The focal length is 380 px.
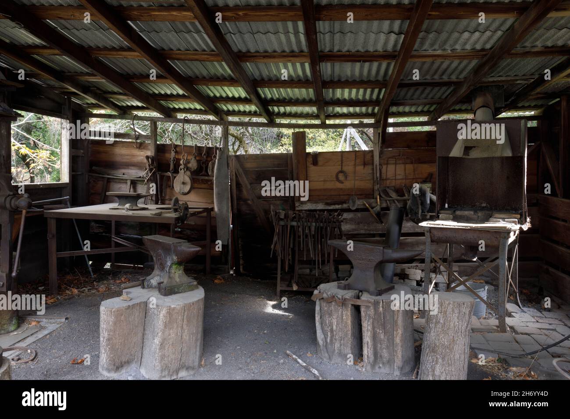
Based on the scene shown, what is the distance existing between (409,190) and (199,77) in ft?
13.2

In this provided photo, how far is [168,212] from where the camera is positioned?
229 inches

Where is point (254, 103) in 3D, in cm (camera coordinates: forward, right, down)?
(621, -49, -172)

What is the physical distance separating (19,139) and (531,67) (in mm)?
12700

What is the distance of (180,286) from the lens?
385cm

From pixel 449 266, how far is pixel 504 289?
1147 mm

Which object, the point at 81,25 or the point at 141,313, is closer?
the point at 141,313

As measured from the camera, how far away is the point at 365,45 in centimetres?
452

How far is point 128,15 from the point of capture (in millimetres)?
4000

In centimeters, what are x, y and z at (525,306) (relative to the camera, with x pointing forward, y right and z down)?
(589, 370, 150)

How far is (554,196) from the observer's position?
6.49m

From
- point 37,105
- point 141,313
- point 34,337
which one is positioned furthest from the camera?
point 37,105

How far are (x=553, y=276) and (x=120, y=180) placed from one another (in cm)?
797

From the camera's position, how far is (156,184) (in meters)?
7.31

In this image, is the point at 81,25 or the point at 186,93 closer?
the point at 81,25

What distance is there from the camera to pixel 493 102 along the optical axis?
5578 mm

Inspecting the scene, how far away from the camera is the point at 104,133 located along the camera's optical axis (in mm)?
7387

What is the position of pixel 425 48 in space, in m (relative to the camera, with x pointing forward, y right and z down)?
(4.50, 1.65, -1.89)

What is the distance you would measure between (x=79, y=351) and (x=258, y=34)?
13.0 feet

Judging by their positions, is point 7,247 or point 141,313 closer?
point 141,313

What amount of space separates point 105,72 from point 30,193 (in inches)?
95.0

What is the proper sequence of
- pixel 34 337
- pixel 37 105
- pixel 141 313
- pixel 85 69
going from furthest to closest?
pixel 37 105 > pixel 85 69 > pixel 34 337 > pixel 141 313

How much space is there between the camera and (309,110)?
6.92 m
